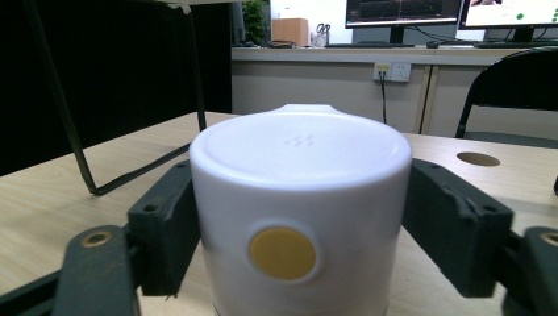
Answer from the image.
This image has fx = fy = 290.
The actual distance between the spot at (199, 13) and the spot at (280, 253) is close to 1598 millimeters.
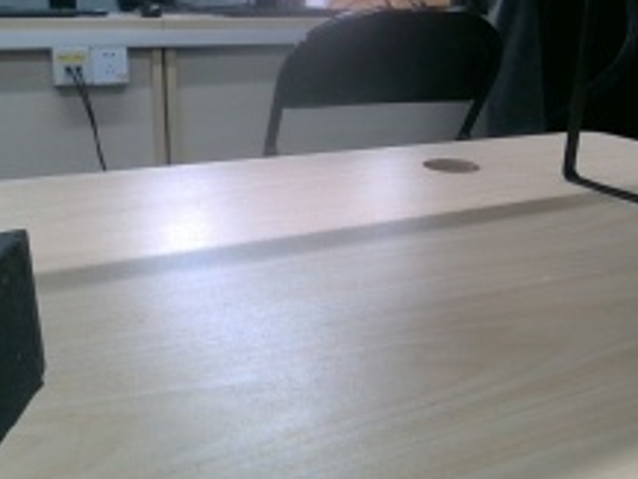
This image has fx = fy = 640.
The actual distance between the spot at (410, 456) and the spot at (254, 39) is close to 1515 millimeters.
